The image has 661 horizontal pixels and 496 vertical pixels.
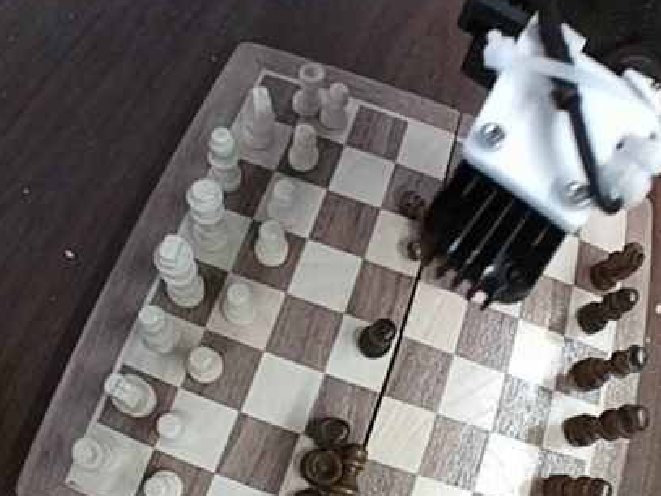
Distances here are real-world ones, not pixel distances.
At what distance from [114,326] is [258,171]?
110mm

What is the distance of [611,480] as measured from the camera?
247 mm

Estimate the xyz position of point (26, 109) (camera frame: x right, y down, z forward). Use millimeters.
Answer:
(-198, -92, 312)

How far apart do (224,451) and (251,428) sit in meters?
0.016

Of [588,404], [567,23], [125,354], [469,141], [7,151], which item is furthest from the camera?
[7,151]

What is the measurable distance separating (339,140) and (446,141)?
0.208 ft

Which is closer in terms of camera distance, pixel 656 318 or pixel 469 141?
pixel 469 141

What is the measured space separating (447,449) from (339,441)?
6.1cm

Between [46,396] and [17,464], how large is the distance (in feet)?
0.132

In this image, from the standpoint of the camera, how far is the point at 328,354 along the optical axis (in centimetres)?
25.3

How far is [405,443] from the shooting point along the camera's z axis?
0.241 metres

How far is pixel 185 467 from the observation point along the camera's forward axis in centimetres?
22.4

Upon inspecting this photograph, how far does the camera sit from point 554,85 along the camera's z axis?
13.3cm

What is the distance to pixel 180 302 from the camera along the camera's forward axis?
0.247 metres

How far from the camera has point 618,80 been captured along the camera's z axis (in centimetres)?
13.4

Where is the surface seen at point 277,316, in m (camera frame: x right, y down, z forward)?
(-0.025, 0.033, 0.257)

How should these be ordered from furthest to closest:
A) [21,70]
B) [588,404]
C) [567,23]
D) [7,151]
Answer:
[21,70], [7,151], [588,404], [567,23]

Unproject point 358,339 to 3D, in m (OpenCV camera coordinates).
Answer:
(0.013, 0.043, 0.255)

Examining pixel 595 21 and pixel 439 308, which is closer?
pixel 595 21

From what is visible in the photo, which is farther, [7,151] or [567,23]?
[7,151]

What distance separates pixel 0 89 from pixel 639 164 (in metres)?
0.370

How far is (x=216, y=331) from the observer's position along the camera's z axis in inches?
9.87

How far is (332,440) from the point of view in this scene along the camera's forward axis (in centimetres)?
21.5
